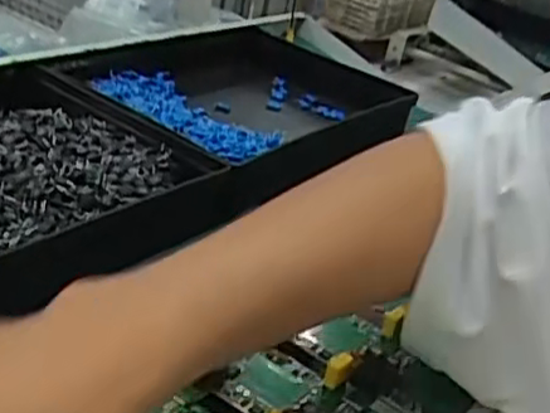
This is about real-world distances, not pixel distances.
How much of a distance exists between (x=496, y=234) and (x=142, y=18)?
0.475 metres

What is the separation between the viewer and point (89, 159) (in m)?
0.419

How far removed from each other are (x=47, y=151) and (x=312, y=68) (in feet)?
0.853

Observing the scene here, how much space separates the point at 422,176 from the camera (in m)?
0.329

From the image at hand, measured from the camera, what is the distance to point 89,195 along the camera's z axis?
14.88 inches

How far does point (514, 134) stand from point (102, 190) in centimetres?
19.6

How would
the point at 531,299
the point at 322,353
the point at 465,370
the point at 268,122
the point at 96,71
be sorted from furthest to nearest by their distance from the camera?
the point at 268,122, the point at 96,71, the point at 322,353, the point at 465,370, the point at 531,299

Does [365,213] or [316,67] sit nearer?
[365,213]

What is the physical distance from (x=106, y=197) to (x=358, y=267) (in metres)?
0.144

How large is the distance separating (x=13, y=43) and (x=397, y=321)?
1.412ft

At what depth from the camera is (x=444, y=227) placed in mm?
300

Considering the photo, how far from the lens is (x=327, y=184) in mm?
306

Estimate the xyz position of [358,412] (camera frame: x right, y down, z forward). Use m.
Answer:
(0.036, 0.089, 0.334)

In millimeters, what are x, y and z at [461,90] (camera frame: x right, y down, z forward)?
(281, -176, 1165)

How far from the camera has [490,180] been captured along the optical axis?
0.992 ft

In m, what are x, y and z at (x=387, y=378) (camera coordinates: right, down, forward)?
(0.050, 0.077, 0.348)

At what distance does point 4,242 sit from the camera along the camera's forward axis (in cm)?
33.9

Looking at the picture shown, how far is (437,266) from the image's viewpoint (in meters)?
0.302

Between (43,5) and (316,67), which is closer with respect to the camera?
(316,67)

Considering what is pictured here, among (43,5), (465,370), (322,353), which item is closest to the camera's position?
(465,370)

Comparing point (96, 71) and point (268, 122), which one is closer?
point (96, 71)

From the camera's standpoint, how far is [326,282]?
11.33 inches

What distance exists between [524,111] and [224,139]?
0.595 feet
